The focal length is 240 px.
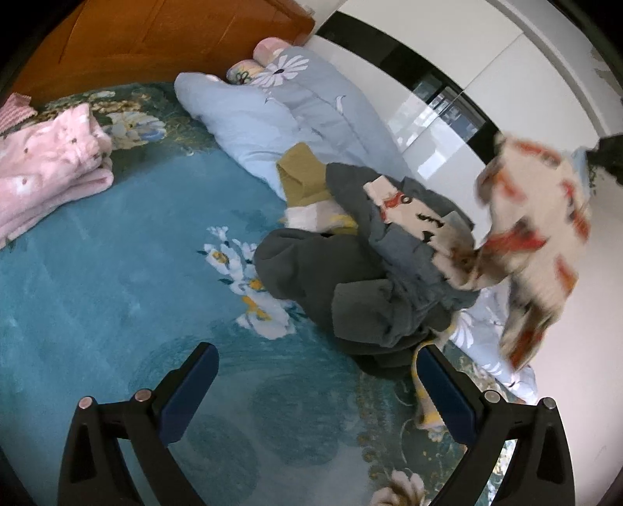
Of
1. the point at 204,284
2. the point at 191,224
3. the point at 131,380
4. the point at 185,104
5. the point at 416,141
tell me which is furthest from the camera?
the point at 416,141

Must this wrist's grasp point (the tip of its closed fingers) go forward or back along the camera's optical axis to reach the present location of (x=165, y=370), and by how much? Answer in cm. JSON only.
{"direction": "forward", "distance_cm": 5.2}

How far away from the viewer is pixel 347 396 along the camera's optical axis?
281 millimetres

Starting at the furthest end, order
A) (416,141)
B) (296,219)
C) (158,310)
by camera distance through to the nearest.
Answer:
(416,141), (296,219), (158,310)

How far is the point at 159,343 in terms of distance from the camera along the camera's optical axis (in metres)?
0.19

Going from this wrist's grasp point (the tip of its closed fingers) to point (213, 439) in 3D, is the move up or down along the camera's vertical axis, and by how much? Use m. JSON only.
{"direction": "down", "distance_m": 0.118}

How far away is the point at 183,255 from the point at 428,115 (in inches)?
64.94

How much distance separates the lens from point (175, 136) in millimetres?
401

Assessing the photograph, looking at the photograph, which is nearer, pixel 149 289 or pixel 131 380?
pixel 131 380

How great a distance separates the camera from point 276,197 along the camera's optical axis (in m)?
0.47

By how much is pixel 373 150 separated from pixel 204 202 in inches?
28.30

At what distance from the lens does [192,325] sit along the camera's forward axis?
22.9 cm

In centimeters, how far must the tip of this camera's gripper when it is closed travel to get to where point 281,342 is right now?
16.4

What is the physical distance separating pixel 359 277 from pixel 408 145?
1.49 m

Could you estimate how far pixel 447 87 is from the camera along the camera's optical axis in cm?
250.0

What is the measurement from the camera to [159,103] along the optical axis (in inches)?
17.21

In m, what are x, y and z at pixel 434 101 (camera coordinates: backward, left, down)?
(-2.765, -1.937, -2.772)

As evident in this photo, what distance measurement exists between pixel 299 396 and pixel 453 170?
5.521ft

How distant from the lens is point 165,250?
25.8cm

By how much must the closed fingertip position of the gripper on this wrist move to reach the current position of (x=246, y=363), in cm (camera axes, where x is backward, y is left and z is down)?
(-10.9, 7.4, 6.3)

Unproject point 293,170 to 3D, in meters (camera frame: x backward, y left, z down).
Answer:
(-0.423, 0.041, -0.195)

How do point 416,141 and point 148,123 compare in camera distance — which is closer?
point 148,123

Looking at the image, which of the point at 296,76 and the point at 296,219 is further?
the point at 296,76

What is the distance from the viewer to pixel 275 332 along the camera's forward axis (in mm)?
285

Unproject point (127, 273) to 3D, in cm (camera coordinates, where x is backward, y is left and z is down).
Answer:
(-20.9, 21.2, 0.0)

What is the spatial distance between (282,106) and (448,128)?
1341 millimetres

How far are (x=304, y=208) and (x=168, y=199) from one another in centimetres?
22.0
